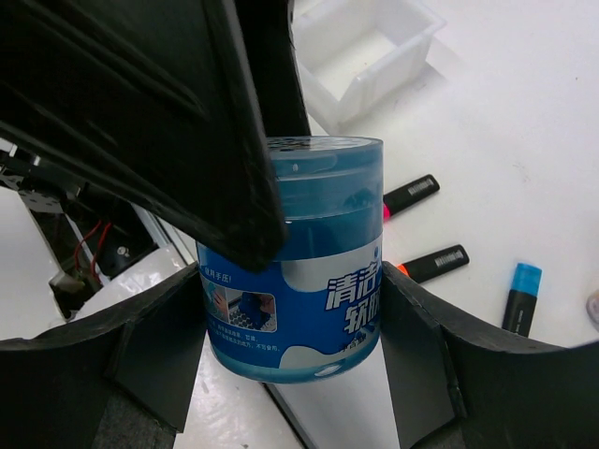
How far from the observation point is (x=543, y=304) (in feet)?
1.289

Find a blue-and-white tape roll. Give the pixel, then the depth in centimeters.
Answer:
(294, 257), 9.9 centimeters

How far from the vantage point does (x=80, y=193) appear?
0.381 metres

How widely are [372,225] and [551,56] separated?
56.6 centimetres

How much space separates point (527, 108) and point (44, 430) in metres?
0.570

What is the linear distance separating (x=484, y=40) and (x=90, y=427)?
24.68 inches

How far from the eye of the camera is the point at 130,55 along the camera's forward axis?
70 mm

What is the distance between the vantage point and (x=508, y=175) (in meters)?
0.450

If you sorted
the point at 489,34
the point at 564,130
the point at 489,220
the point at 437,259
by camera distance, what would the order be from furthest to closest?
1. the point at 489,34
2. the point at 564,130
3. the point at 489,220
4. the point at 437,259

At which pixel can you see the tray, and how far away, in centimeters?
(365,43), 53.8 centimeters

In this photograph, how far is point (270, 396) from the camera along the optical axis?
1.236ft

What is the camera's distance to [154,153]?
7.7 cm

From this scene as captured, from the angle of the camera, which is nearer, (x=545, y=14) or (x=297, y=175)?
(x=297, y=175)

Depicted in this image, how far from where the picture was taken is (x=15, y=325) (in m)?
0.424

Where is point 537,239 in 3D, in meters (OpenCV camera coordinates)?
(0.265, 0.021, 0.419)

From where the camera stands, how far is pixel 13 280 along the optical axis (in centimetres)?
44.4

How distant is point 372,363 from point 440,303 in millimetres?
315

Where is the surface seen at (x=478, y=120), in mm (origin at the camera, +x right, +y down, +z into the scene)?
(226, -134, 482)

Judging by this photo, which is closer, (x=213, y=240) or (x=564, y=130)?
(x=213, y=240)
